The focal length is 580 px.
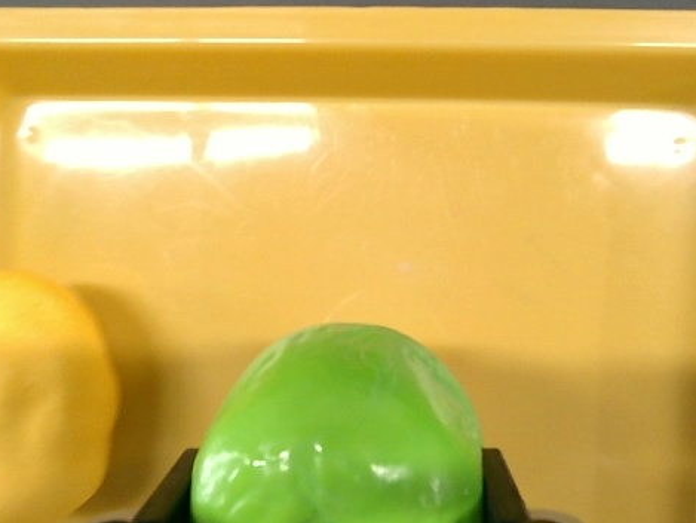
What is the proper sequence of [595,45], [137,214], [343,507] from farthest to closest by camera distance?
[137,214] → [595,45] → [343,507]

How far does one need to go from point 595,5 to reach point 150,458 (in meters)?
0.25

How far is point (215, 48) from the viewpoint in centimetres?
20.8

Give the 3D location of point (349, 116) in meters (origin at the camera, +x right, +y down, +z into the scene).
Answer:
(0.001, -0.057, 0.227)

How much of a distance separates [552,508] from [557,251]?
10.1 cm

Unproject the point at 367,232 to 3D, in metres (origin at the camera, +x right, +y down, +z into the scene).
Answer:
(0.008, -0.011, 0.227)

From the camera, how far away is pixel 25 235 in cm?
24.1

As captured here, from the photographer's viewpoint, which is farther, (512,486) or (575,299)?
(575,299)

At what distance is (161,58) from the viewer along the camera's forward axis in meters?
0.21

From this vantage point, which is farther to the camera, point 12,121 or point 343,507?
point 12,121

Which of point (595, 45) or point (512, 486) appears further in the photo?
point (595, 45)

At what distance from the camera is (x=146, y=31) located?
0.683 feet

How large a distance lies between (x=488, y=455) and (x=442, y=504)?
0.03 meters

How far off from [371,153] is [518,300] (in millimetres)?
81

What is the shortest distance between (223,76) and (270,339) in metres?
0.10

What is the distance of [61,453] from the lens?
200mm

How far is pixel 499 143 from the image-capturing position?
222 millimetres

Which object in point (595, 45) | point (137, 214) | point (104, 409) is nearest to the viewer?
point (595, 45)

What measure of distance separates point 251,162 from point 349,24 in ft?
0.21

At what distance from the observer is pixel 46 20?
0.689ft

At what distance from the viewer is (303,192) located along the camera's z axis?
22.9 centimetres

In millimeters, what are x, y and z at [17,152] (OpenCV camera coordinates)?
(-136, -45, 241)

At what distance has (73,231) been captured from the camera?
239 millimetres
